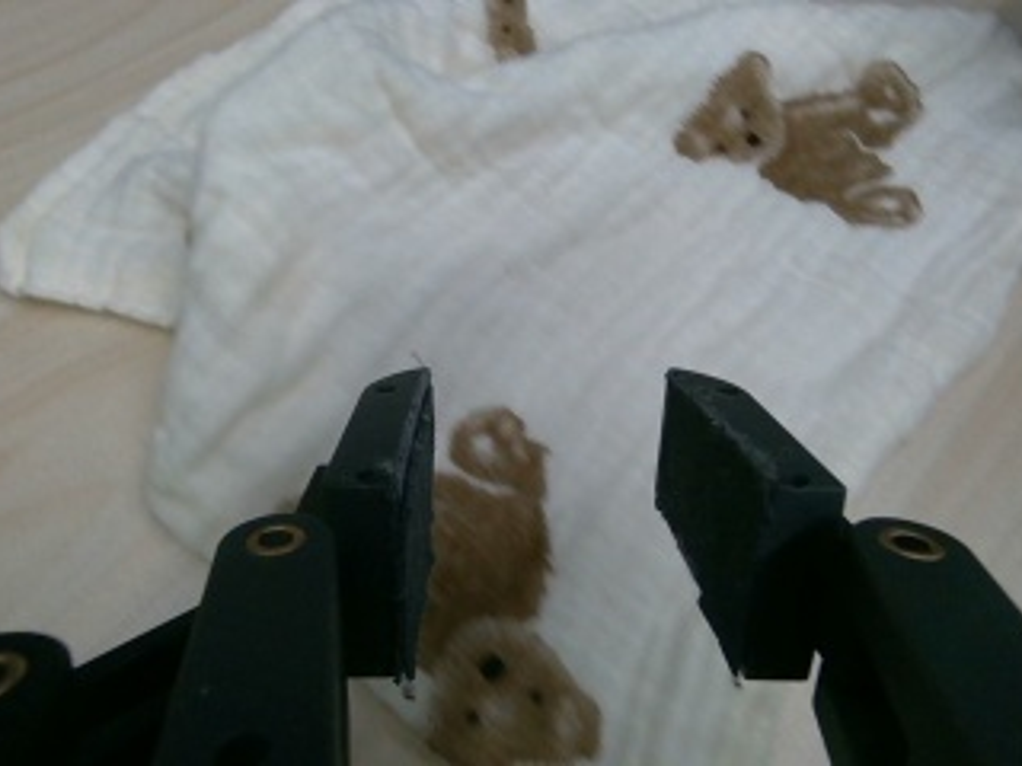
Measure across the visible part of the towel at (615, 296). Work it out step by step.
Real span ≈ 22.4 cm
Edge pixels: (220, 52), (878, 459)
Span in pixels = √((878 - 220)² + (459 - 52)²) = 774 px
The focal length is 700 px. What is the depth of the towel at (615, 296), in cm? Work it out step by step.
Distance = focal length × real span / span in pixels = 700 × 22.4 / 774 = 20.3 cm
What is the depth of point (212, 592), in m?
0.061
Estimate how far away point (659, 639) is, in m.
0.147
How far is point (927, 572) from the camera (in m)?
0.063
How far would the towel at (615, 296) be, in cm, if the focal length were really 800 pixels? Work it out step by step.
Distance = focal length × real span / span in pixels = 800 × 22.4 / 774 = 23.2 cm
